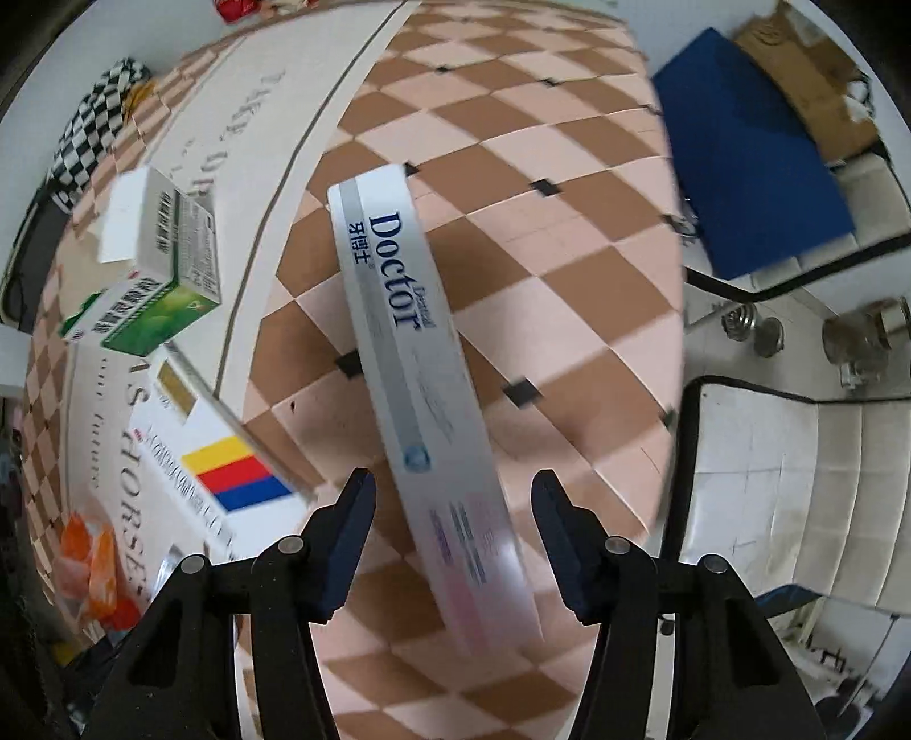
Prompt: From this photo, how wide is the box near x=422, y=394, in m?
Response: 0.029 m.

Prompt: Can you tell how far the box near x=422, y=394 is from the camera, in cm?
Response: 9.9 cm.

